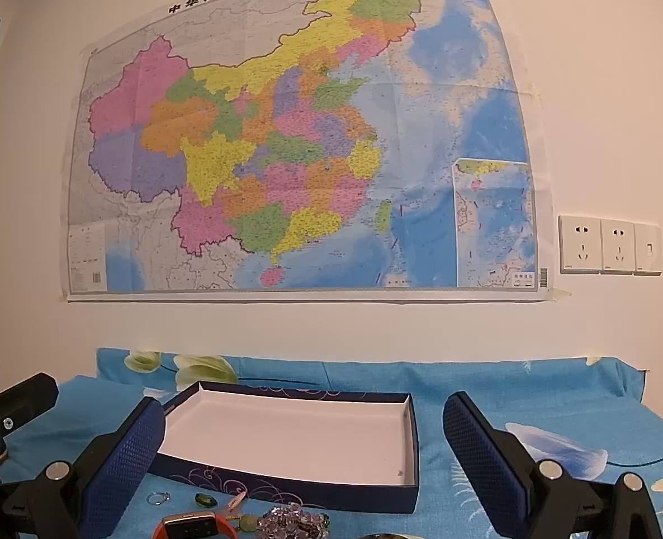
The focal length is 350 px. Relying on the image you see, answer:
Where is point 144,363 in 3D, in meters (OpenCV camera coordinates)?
(-0.338, 0.165, 0.540)

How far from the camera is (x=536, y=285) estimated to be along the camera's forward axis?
456 millimetres

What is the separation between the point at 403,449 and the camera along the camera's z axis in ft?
1.073

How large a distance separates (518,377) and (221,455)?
16.54 inches

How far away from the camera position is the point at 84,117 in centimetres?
58.0

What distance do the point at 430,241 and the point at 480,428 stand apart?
419 millimetres

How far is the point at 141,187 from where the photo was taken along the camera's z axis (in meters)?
0.555

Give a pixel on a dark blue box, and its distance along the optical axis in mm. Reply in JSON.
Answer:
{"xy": [289, 490], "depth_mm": 237}

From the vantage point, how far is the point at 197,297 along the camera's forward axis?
54.2cm

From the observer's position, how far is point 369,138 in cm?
48.5

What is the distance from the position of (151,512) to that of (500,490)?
28.4cm

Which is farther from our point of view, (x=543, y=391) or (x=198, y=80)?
(x=198, y=80)

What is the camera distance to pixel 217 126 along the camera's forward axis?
0.522m

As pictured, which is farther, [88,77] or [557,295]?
[88,77]

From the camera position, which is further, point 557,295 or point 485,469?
point 557,295

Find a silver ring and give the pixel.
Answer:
[158,497]

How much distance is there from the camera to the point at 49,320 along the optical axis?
0.618 meters

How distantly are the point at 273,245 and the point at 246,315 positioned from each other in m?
0.119

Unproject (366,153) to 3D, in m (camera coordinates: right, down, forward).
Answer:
(0.054, -0.172, 0.486)
